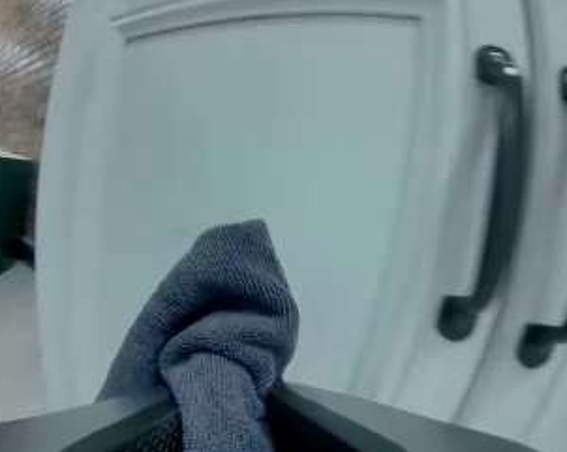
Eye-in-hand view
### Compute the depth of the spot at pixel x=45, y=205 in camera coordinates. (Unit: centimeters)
21.0 centimeters.

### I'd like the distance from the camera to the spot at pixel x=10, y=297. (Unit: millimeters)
752 millimeters.

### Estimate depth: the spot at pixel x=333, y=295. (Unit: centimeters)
13.4 centimeters.

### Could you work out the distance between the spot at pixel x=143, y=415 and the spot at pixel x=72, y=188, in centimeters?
20.7 centimeters.

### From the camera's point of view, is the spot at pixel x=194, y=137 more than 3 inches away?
Yes.

